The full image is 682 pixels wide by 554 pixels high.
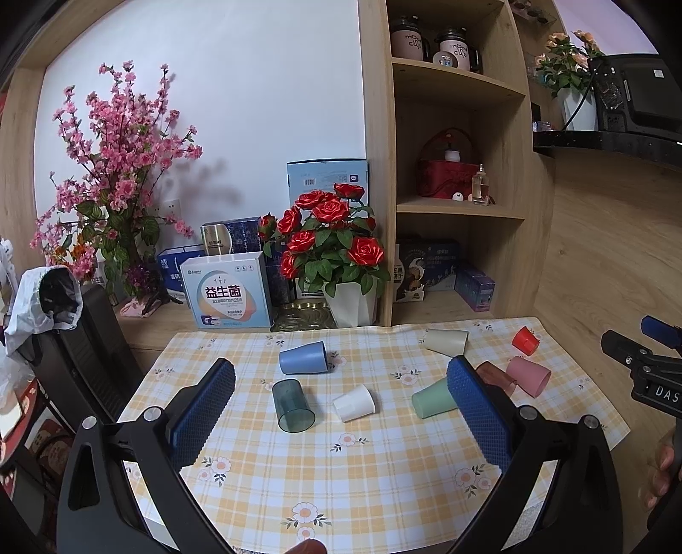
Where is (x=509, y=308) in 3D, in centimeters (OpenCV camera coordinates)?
(55.5, 8.4, 72.7)

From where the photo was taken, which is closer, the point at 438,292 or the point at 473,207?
the point at 473,207

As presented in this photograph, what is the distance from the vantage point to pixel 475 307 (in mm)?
837

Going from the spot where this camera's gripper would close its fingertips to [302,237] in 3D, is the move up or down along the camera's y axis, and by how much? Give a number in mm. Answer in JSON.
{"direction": "up", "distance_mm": 136}

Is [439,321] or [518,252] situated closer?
[518,252]

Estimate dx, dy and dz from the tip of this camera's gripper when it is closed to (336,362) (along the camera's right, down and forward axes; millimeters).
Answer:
(-8, 158, 494)

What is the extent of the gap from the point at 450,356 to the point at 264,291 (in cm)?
55.7

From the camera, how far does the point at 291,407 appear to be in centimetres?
41.4

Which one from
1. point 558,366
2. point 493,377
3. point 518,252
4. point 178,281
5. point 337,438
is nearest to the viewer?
point 337,438

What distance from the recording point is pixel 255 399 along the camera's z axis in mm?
507

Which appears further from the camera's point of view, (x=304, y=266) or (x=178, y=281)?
(x=178, y=281)

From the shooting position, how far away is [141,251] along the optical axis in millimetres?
938

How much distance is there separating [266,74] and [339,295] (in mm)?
857

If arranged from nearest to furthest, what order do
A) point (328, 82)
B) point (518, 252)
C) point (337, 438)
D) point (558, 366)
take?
point (337, 438) < point (558, 366) < point (518, 252) < point (328, 82)

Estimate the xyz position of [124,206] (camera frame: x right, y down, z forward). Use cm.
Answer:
(-53.7, -19.3, 47.2)

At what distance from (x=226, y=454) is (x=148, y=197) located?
893 millimetres

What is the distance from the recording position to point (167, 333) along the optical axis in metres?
0.78

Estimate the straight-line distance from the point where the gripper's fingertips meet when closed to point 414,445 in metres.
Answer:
0.39

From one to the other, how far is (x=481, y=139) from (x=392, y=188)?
0.53 m

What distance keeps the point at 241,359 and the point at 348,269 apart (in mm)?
361

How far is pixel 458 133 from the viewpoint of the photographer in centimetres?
77.1

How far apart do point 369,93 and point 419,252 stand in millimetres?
558

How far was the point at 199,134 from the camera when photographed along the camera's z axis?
797mm

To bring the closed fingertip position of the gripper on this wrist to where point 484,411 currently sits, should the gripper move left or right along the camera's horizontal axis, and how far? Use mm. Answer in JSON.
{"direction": "right", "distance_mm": 53}

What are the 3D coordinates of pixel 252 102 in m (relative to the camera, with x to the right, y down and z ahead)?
(-0.322, -0.668, 0.767)

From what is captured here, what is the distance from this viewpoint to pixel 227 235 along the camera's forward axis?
79.6 centimetres

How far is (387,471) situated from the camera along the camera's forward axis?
0.35m
